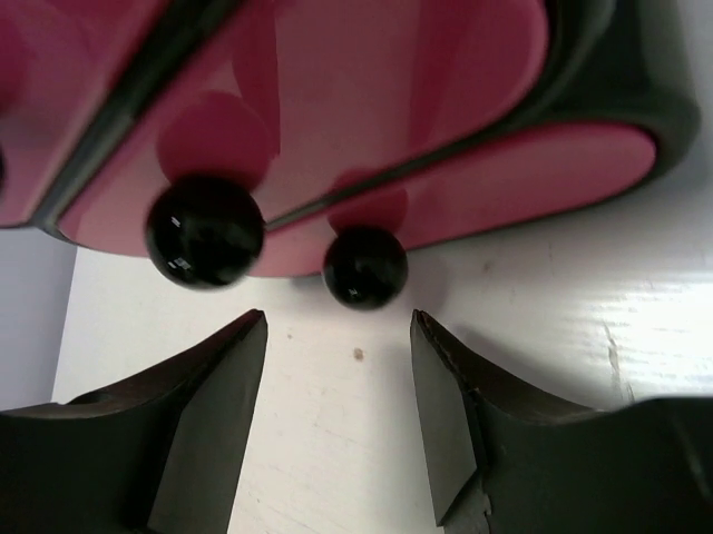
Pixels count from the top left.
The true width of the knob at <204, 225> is 3 centimetres.
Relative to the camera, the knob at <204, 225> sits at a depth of 11 centimetres.
